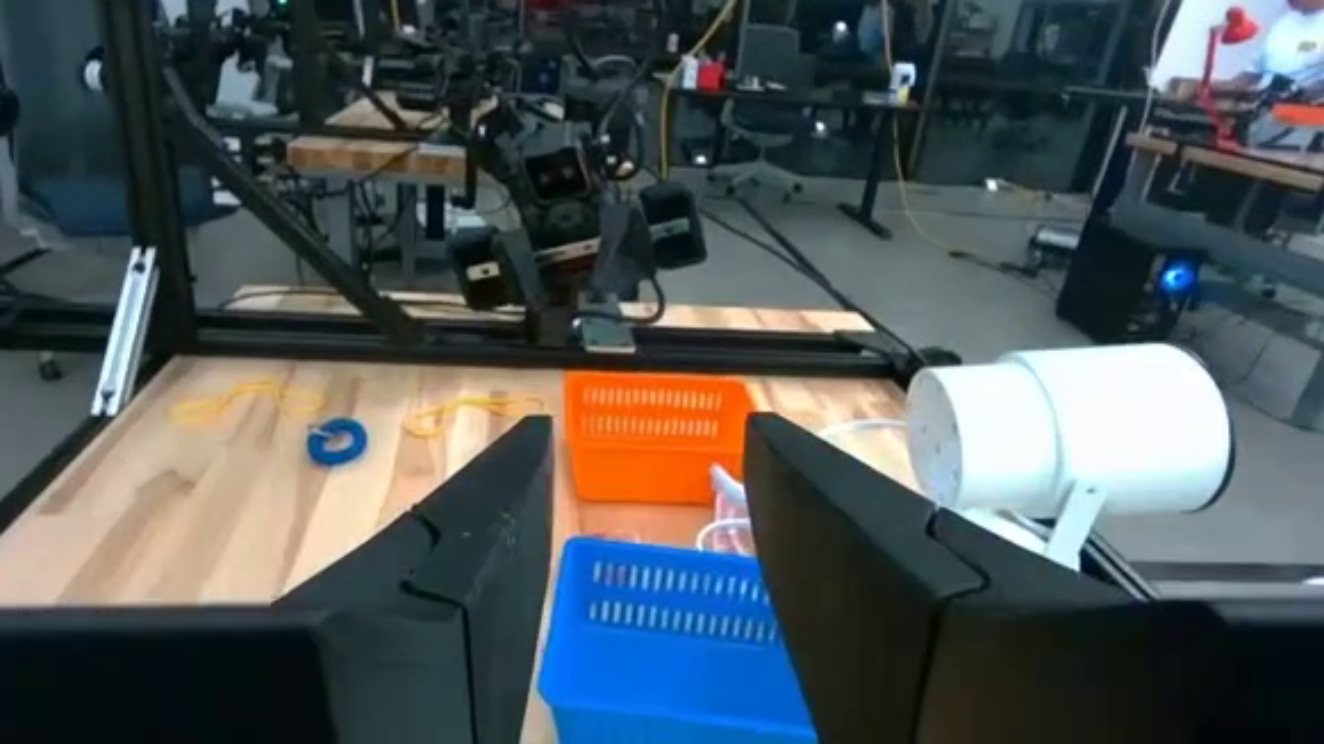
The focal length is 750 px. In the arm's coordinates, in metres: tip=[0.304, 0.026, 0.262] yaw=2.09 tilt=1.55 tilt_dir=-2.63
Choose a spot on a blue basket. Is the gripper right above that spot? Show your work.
Blue basket: pixel (667, 663)
Where the gripper would land: below the image
Error right in the image ~ 0.041 m
Error up in the image ~ 0.225 m
Image right, in the arm's axes = (cos(yaw), sin(yaw)) = (cos(2.09), sin(2.09)) = (-0.496, 0.868)
Image up, in the arm's axes = (-sin(yaw), cos(yaw)) = (-0.868, -0.496)
Move = error right * image right + error up * image up = 0.041 * (-0.496, 0.868) + 0.225 * (-0.868, -0.496) = (-0.216, -0.076) m
Goal = tip + move = (0.304, 0.026) + (-0.216, -0.076) = (0.088, -0.050) m
Length of the move = sqrt((-0.216)**2 + (-0.076)**2) = 0.229 m
Lined up (within 0.02 m)? 0.229 >= 0.02, so no
